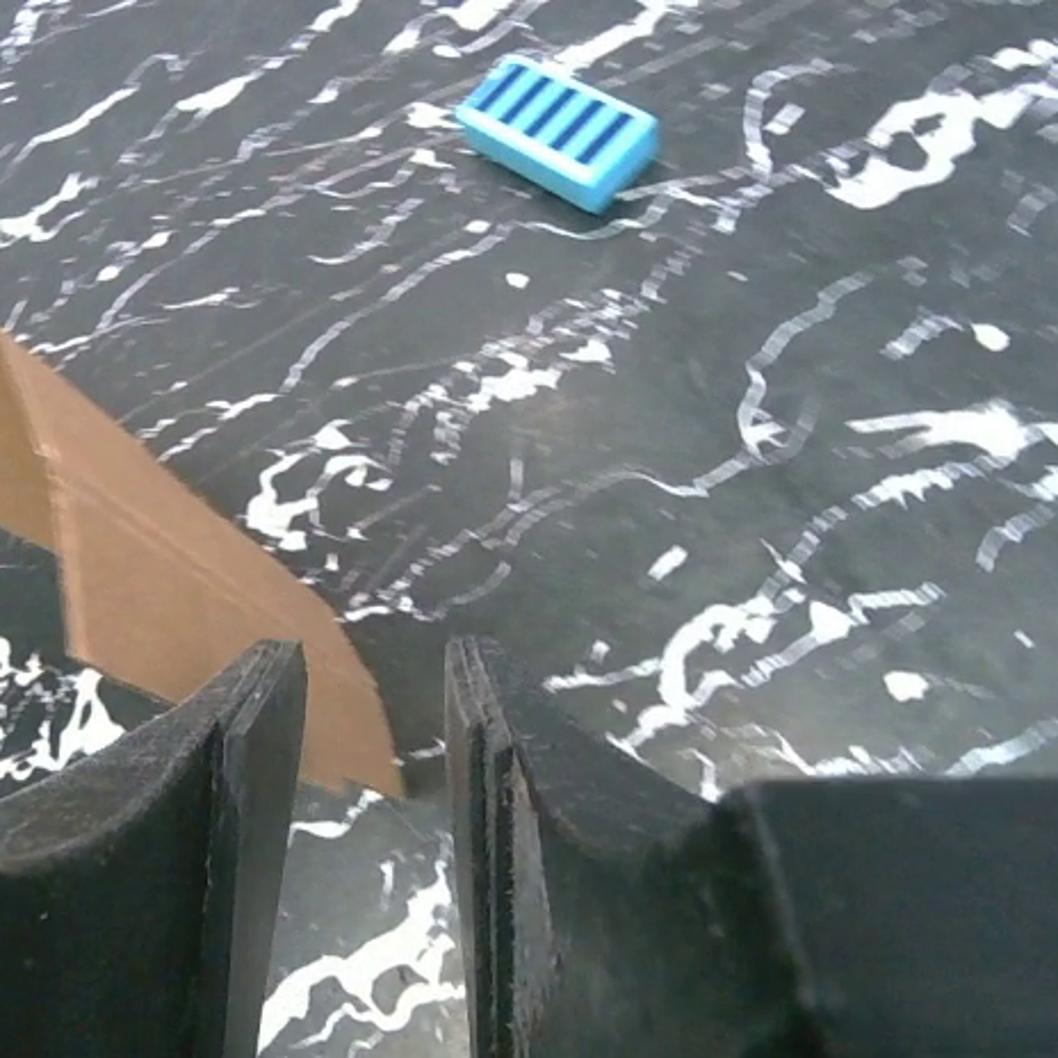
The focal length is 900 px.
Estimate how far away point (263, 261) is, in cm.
31.2
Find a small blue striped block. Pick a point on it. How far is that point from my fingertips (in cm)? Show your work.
Where the fingertips would meet: pixel (367, 656), depth ≈ 14.9 cm
Small blue striped block: pixel (548, 126), depth ≈ 27.1 cm
Ahead = object depth − fingertip depth = 27.1 − 14.9 = 12.2 cm
Right of the fingertips ≈ 4.8 cm
Down from the fingertips ≈ -14.7 cm
Distance = √(ahead² + right² + down²) = √(12.2² + 4.8² + (-14.7)²) = 19.7 cm
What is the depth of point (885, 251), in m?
0.234
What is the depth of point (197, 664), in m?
0.157
